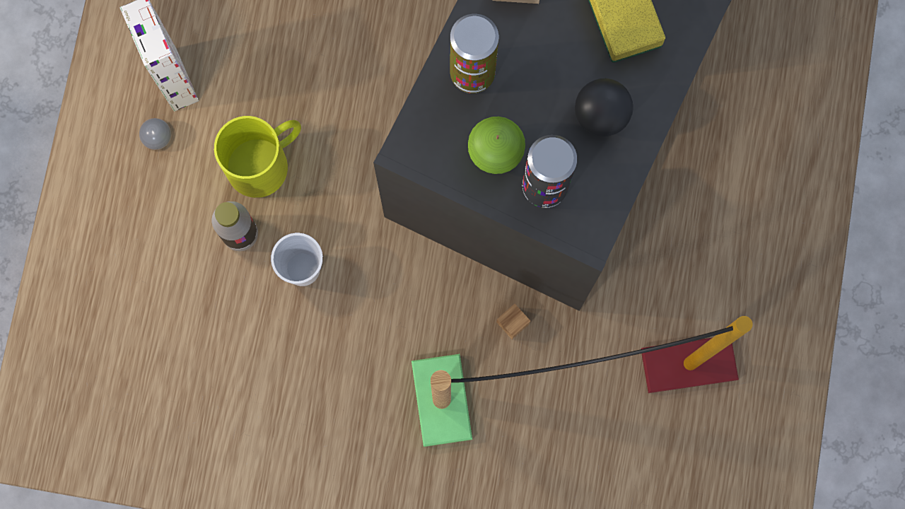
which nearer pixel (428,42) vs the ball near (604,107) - the ball near (604,107)
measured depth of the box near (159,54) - 1.89 m
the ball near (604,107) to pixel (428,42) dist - 0.47 m
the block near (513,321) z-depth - 2.01 m
